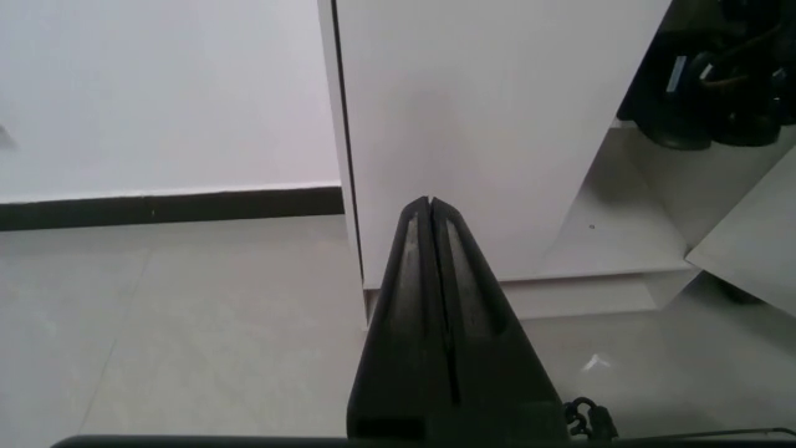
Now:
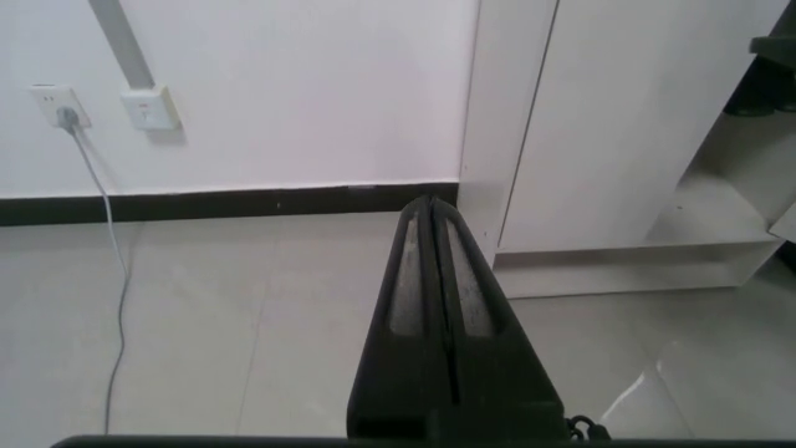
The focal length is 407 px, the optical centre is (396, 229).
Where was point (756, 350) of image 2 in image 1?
[669, 390]
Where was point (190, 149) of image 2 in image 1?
[27, 154]
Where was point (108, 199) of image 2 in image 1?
out of view
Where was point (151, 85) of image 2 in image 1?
out of view
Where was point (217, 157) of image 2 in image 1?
[61, 162]
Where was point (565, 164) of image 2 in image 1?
[407, 197]
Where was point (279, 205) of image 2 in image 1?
[150, 214]
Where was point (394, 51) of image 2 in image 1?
[239, 38]
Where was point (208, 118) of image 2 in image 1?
[34, 119]
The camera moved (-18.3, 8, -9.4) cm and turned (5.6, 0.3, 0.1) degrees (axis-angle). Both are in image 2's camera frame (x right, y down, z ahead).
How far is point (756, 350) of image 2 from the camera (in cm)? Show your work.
Same point in image 1: (669, 390)
Lens distortion: small
With the camera's turn undone = (669, 390) rotated by (-5.6, -0.3, -0.1) degrees = (678, 437)
Shift in y = 437 - 350 = 87 px
Pixels from centre = 437 - 229 = 208 px
Depth = (focal length * move down - pixels from centre * move ahead) / shift = (407 * 8 - 208 * (-9.4)) / 87 = (3256 - (-1955.2)) / 87 = 5211.2 / 87 = 59.9 cm
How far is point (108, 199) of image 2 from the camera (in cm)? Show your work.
Same point in image 1: out of view, so can't triangulate
Depth by eye ~ 70.0 cm
